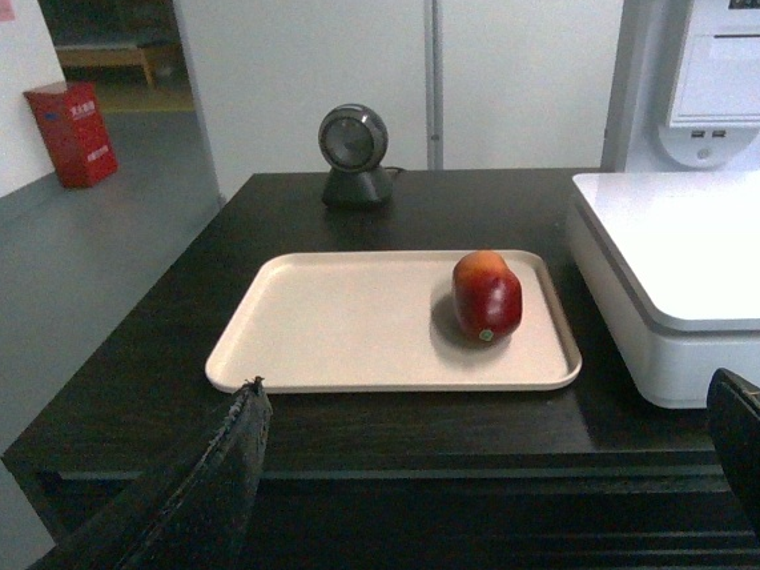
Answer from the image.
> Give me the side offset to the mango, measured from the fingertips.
0.036 meters right
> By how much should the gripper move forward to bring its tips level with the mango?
0.299 meters
